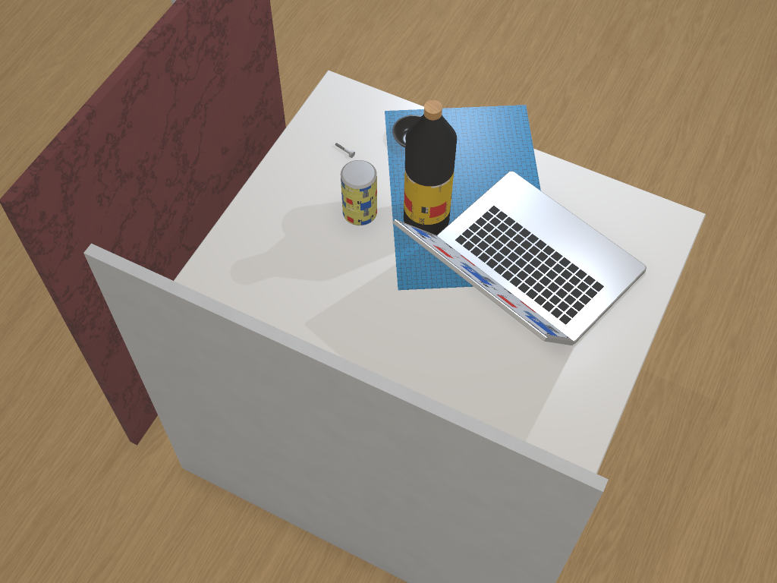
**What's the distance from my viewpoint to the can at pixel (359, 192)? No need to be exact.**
~1.8 m

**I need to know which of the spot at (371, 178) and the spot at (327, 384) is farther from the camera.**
the spot at (371, 178)

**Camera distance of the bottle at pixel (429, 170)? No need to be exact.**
~1.7 m

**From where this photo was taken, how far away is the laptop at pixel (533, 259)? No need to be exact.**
~1.8 m

